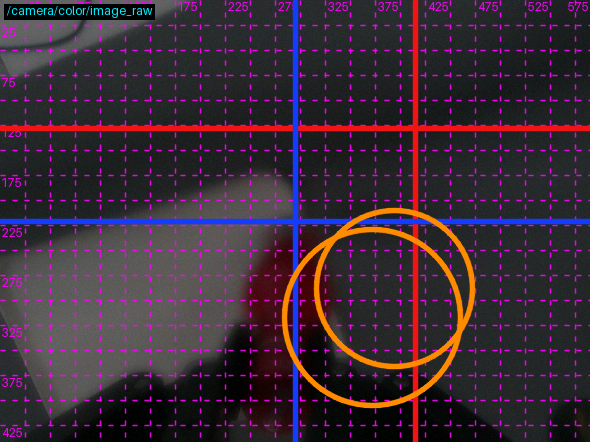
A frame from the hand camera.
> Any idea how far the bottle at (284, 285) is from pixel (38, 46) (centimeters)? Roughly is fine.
40
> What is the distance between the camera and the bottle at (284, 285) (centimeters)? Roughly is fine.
18
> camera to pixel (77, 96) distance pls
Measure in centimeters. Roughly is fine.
37
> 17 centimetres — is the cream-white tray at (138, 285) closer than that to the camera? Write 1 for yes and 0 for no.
0
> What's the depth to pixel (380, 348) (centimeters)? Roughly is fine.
40
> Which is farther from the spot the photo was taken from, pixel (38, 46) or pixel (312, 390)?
pixel (38, 46)
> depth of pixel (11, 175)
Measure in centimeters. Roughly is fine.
39
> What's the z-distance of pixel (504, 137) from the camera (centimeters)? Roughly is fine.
35
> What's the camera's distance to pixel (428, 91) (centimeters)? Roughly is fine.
35
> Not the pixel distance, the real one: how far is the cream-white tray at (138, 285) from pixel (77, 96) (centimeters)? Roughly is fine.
22
